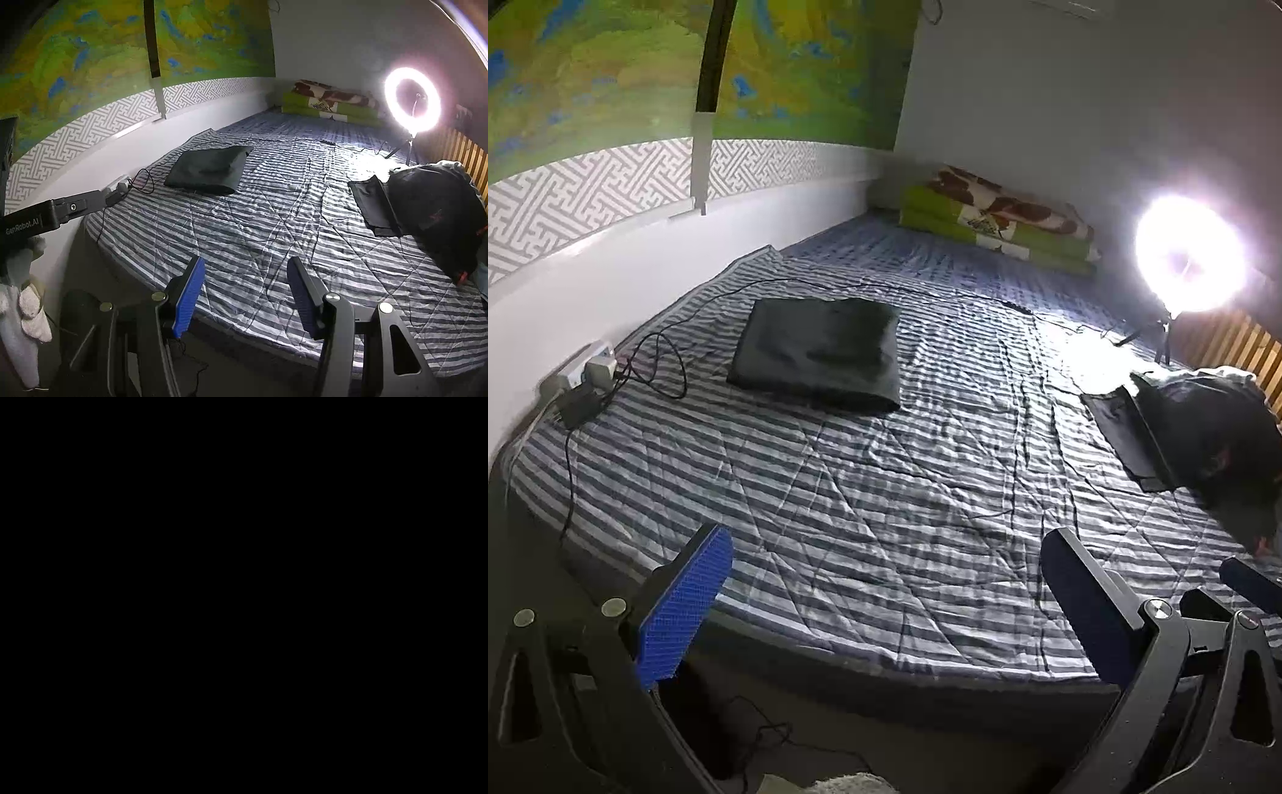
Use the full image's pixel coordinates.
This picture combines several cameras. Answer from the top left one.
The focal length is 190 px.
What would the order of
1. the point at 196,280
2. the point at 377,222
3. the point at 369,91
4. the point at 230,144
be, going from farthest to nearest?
the point at 369,91 > the point at 230,144 > the point at 377,222 > the point at 196,280

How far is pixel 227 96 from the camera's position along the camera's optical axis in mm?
1142

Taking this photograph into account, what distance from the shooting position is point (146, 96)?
2.088 feet

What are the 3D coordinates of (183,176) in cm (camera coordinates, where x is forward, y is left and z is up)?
(59.5, 20.4, 11.4)

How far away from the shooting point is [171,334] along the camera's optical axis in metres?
0.06

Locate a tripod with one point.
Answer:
[409, 145]

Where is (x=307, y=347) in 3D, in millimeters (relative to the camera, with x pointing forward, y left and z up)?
(223, -97, -213)

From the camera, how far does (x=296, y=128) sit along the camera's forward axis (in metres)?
1.11

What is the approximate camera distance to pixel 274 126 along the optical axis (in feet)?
3.85

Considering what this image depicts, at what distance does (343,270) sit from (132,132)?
36.30 inches

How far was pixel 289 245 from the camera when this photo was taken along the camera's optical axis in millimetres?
401

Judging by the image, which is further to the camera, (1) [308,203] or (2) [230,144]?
(2) [230,144]

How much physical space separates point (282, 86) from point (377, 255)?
79.55 inches

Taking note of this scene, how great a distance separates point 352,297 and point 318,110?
5.038 ft

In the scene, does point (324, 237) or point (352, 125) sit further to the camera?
point (352, 125)

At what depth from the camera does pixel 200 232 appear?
46.1 cm

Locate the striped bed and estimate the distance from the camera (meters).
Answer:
[260, 220], 0.479 meters

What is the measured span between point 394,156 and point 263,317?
982 millimetres

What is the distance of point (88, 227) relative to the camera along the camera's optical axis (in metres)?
0.53
